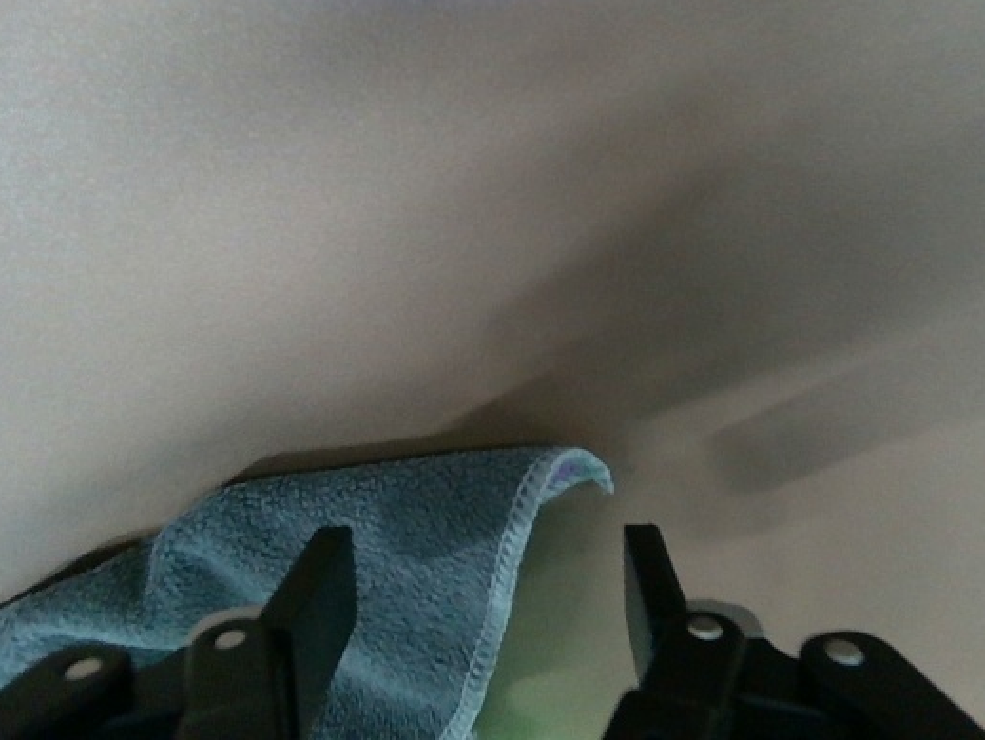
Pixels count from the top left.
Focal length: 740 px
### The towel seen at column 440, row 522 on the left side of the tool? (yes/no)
yes

